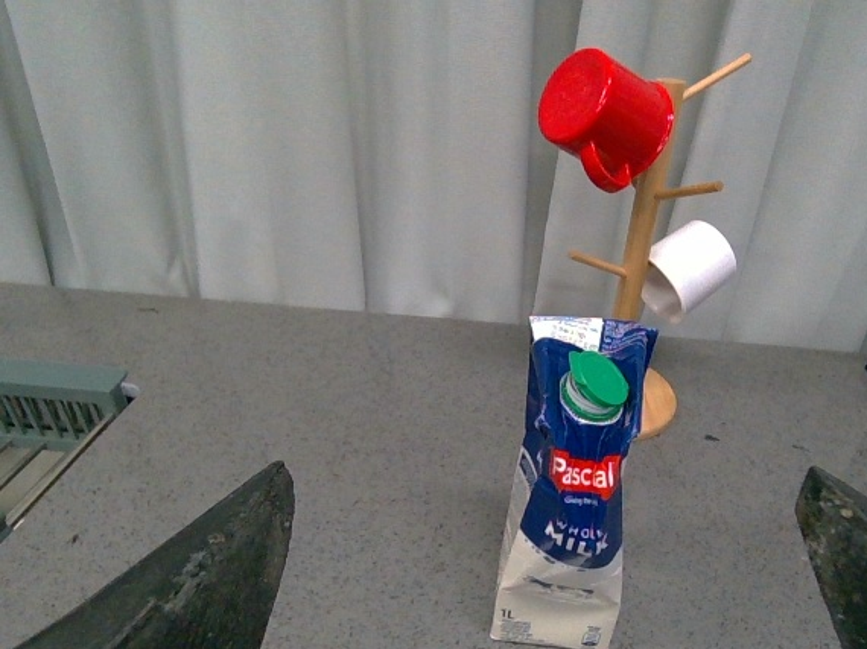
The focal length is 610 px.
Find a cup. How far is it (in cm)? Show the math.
Location: (606, 114)
Opposite edges: (558, 66), (654, 159)
Apparent size = √((654 - 558)² + (159 - 66)²) = 134 px
Real size ≈ 9.2 cm
Depth = focal length × real size / apparent size = 610 × 9.2 / 134 = 41.9 cm
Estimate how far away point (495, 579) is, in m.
0.416
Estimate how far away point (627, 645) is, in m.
0.382
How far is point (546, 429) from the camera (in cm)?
28.0
